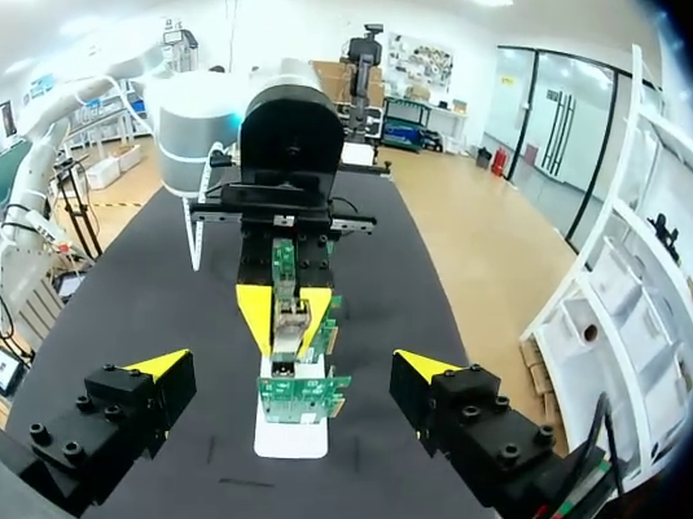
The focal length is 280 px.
Ranking the spot at <175, 313> and the spot at <99, 205> by depth, the farther comes out as the spot at <99, 205>.
Relative to the camera, the spot at <224, 62> sits at a depth of 9 feet.
Relative to the camera, the spot at <509, 256> sits at a depth of 7 feet.
Of the spot at <508, 313> and the spot at <456, 271>, the one nearer the lens is the spot at <508, 313>.
